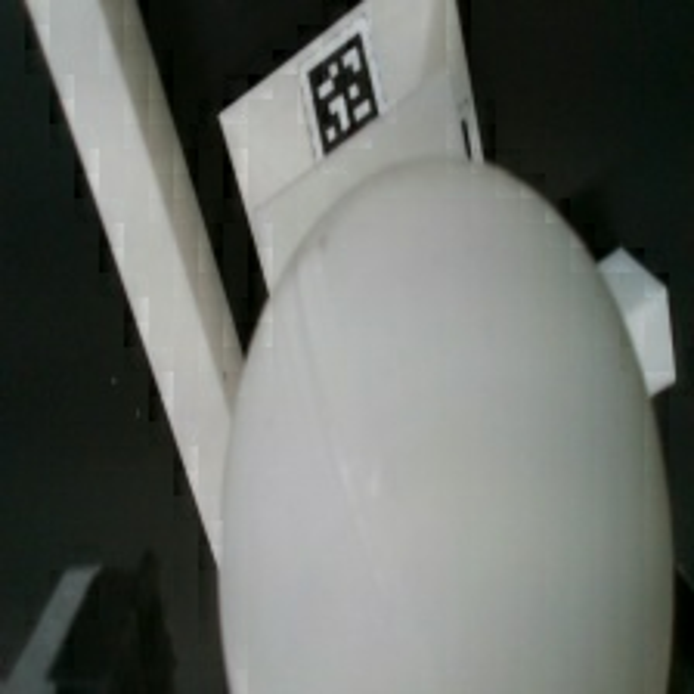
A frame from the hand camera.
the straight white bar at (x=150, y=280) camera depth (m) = 0.166
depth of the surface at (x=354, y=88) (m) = 0.172
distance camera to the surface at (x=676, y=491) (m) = 0.218
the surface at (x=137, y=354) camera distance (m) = 0.201
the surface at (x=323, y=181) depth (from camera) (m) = 0.130
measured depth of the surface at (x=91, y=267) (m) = 0.193
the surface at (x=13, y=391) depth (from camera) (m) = 0.203
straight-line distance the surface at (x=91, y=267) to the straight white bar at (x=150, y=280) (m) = 0.044
